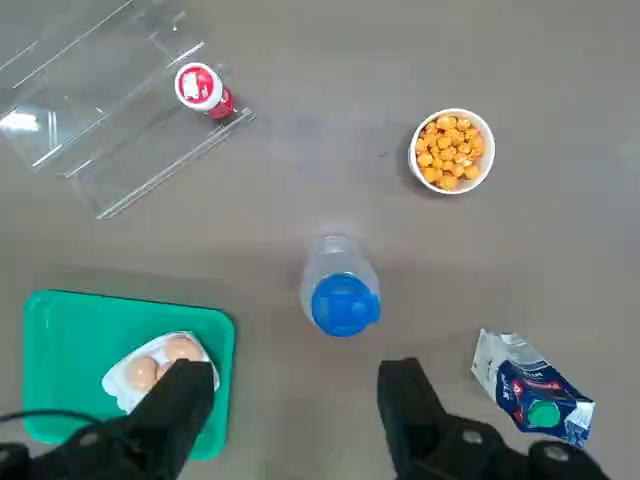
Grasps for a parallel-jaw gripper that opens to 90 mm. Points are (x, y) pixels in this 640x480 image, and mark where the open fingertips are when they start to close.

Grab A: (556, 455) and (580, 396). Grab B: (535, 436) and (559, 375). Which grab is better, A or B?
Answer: B

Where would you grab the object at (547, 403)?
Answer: [[549, 439], [567, 375]]

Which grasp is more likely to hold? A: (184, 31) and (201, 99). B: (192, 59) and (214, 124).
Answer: B

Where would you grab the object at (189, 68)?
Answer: [[188, 115], [222, 68]]

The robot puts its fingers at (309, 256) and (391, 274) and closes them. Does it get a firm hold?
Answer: No

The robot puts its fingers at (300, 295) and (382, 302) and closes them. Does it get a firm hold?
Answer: Yes

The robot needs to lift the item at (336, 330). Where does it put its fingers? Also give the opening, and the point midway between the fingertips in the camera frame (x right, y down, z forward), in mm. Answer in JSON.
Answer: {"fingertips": [[298, 304], [383, 290]], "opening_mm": 90, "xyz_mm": [18, 56, 404]}

